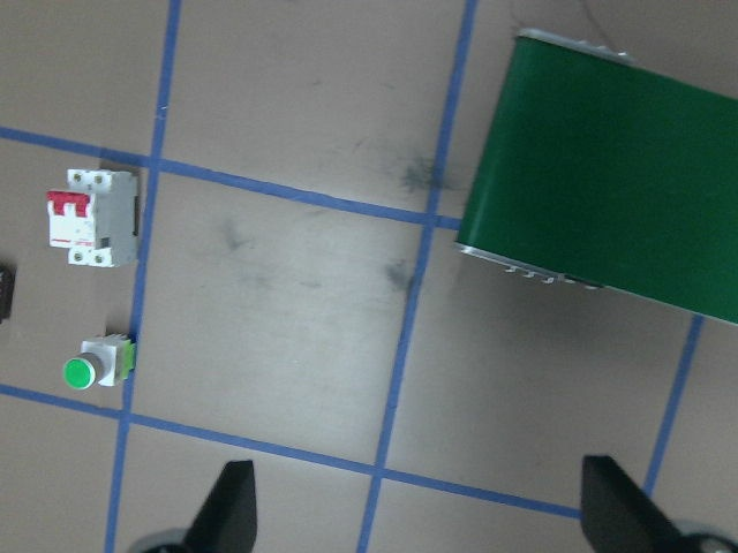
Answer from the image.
How far would my fingertips travel in a straight line to get to the circuit breaker at pixel (x=93, y=216) in centimetres?

Estimated at 35.6 cm.

